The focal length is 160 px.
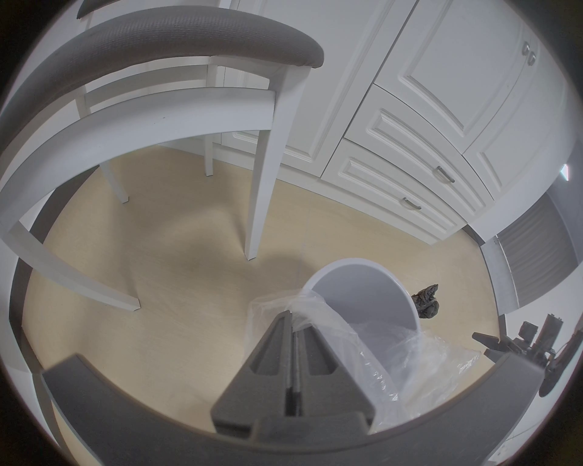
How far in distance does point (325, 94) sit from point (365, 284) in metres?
0.480

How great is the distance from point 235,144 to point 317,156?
0.301 meters

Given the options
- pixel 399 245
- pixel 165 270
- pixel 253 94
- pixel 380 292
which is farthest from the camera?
pixel 399 245

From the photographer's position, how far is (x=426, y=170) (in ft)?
1.401

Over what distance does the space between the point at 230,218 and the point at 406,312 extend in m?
0.499

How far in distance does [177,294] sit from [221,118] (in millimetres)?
391

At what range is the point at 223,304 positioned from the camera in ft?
1.128

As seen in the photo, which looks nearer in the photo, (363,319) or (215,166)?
(363,319)

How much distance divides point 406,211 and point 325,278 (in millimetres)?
627

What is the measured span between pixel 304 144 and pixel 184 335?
2.081 feet

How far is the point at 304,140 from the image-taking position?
46.7cm

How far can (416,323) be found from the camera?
0.187m

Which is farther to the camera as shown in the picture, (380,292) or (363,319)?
(363,319)

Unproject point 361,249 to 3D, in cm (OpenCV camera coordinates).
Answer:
(26.5, 5.9, 56.5)

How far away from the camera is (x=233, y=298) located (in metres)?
0.359

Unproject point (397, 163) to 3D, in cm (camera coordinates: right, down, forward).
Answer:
(35.8, -24.0, 44.4)

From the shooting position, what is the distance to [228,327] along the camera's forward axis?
32.0cm

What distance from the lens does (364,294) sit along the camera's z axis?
271mm

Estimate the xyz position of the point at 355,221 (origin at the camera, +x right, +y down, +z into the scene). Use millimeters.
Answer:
(270, -55, 639)

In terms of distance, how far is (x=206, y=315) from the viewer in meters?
0.318

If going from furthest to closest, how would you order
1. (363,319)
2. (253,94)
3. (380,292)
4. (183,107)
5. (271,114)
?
(363,319) > (380,292) > (271,114) > (253,94) > (183,107)

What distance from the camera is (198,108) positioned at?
8.8 centimetres
